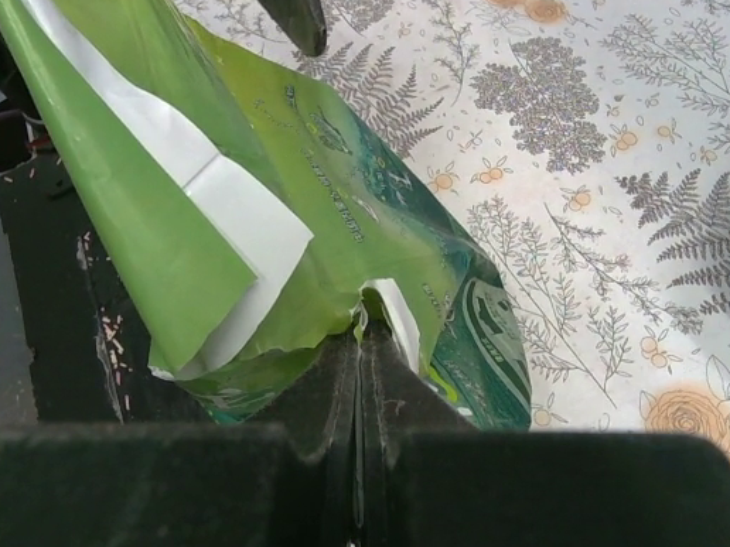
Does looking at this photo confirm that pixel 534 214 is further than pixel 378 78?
No

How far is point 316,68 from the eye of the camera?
46.6cm

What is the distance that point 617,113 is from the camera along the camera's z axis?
0.395m

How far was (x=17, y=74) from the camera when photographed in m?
0.418

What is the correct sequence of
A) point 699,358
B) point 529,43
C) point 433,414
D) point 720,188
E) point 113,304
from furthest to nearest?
point 529,43, point 113,304, point 720,188, point 699,358, point 433,414

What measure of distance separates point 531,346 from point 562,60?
0.766ft

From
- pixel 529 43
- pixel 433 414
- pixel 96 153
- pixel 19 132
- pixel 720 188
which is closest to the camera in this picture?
pixel 433 414

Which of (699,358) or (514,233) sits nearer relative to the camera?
(699,358)

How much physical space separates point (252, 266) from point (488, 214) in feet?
0.944

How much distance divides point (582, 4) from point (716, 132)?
0.507 ft

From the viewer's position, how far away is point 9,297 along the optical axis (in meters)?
0.423

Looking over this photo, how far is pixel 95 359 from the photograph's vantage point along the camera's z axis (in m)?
0.387

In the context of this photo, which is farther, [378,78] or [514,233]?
[378,78]

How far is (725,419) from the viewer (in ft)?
0.992

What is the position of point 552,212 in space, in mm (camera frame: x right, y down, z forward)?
(126, -41, 372)

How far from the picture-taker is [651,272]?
1.127 ft

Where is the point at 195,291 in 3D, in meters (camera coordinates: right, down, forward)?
(-0.033, 0.004, 0.109)

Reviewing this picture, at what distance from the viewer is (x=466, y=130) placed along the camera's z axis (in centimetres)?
41.2

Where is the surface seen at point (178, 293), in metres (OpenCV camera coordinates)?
(-0.036, 0.004, 0.108)

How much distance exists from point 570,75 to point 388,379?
39.0 cm

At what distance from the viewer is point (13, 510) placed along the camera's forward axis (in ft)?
0.103

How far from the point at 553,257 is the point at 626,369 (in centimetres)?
8.1
